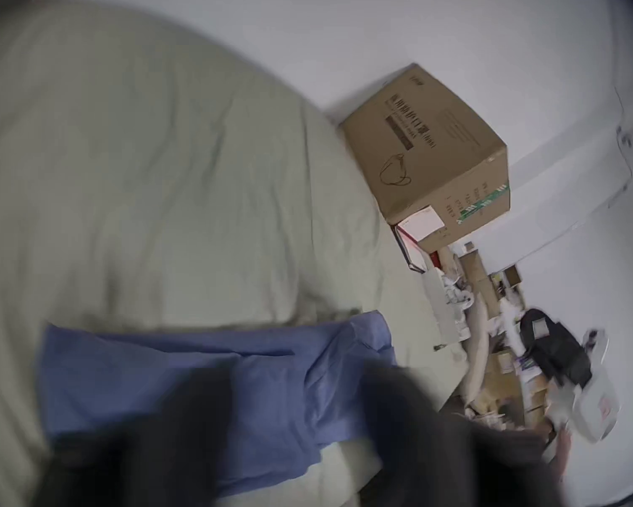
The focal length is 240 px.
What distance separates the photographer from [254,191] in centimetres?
34.1

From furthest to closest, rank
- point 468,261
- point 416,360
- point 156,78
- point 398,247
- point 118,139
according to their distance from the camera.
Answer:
point 468,261
point 398,247
point 416,360
point 156,78
point 118,139

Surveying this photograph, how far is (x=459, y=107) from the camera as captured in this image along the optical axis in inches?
26.26

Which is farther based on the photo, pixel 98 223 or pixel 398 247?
pixel 398 247

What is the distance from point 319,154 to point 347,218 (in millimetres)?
217

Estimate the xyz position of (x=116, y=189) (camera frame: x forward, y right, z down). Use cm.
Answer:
(17.9, -20.0, -6.7)

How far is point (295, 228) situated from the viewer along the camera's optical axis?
1.229ft

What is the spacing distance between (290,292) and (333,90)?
0.993m

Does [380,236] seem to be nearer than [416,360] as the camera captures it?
No

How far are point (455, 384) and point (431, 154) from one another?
797 millimetres

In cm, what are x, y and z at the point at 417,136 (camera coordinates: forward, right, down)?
(77.5, 38.1, -43.3)

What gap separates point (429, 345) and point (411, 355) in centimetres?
15.7

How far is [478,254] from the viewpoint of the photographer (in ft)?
5.055

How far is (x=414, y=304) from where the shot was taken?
0.637 m

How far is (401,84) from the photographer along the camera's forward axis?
86.0 centimetres

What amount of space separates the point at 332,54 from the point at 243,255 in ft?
3.127

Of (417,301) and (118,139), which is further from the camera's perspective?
(417,301)

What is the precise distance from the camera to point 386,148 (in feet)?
2.838

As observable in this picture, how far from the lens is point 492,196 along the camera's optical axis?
0.783 meters

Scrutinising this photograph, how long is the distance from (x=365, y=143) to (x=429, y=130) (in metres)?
0.287

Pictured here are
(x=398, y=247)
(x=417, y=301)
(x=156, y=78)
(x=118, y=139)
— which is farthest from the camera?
(x=398, y=247)

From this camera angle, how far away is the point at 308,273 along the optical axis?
1.139 feet

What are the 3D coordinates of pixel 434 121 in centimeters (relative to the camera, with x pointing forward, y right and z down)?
(73.4, 44.2, -48.5)
